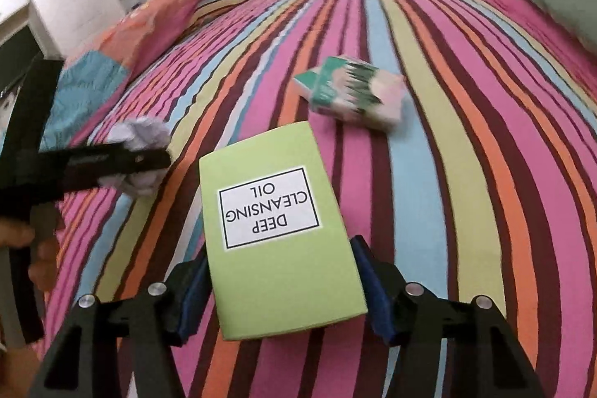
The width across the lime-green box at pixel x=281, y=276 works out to 0.06 m.
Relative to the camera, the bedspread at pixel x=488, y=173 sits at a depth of 0.14 m.
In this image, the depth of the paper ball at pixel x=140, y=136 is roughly 0.18 m.
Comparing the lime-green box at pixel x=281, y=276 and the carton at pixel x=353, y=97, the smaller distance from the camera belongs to the lime-green box.
